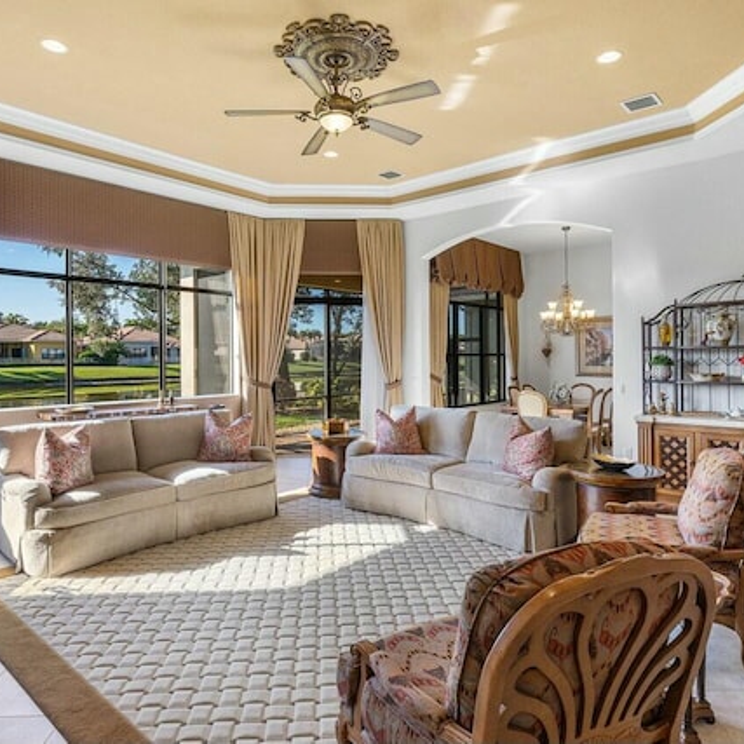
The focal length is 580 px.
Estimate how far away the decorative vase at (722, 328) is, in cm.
529.3
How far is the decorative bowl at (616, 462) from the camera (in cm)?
390.8
